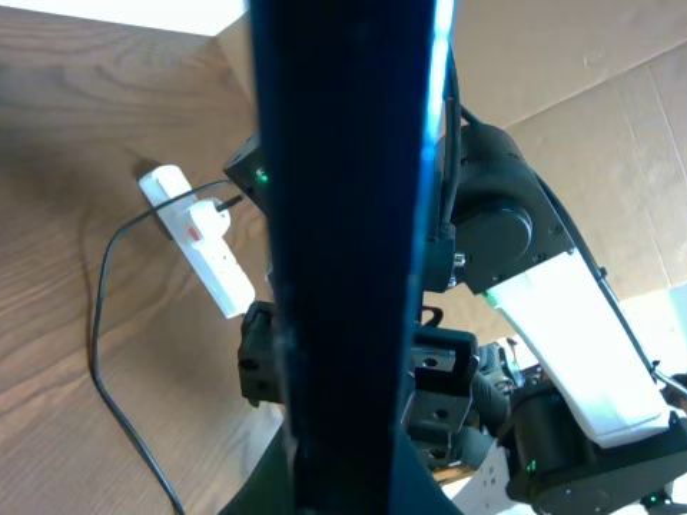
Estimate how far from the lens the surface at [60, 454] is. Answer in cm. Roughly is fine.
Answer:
Roughly 35 cm from the viewpoint.
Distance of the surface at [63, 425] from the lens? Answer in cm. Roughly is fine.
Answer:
Its depth is about 36 cm.
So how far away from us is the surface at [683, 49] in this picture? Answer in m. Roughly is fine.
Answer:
It's about 0.71 m away.
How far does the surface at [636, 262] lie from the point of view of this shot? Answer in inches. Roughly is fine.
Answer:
Estimated at 33 in.
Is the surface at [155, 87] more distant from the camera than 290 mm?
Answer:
yes
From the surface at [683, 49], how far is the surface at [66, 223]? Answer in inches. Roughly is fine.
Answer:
About 35 in, straight-line.
